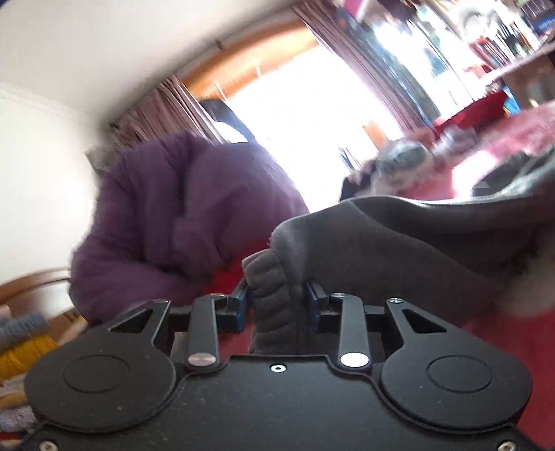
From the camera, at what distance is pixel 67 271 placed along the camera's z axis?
39.96 inches

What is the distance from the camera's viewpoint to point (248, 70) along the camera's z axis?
3.15 meters

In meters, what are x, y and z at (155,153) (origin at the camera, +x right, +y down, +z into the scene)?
(-0.378, -0.217, 0.710)

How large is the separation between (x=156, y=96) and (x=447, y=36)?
2.71 m

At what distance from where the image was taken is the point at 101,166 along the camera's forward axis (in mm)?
1820

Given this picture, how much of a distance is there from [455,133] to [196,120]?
213.9 cm

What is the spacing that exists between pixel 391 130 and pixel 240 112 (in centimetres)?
234.6

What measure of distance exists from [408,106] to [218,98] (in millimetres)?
2193

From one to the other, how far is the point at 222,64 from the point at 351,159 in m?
2.15

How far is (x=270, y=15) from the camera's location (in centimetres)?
212.1

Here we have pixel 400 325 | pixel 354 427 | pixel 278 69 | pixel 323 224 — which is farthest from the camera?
pixel 278 69

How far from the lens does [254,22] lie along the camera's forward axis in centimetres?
214.2

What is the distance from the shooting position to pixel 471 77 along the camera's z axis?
4.039ft

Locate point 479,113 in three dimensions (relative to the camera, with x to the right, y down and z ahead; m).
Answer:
(0.725, -0.398, 0.658)

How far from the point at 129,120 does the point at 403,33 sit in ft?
8.90

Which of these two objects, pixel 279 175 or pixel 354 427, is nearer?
pixel 354 427

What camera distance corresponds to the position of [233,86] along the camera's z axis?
3.30m

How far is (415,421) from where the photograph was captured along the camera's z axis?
3.7 cm

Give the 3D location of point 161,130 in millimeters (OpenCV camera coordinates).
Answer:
(-1151, -914, 2237)

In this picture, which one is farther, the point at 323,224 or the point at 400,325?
the point at 323,224

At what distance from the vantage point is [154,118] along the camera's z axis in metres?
2.23

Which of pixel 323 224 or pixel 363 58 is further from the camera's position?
pixel 363 58

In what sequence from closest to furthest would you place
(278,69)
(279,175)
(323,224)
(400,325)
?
(400,325) < (323,224) < (279,175) < (278,69)
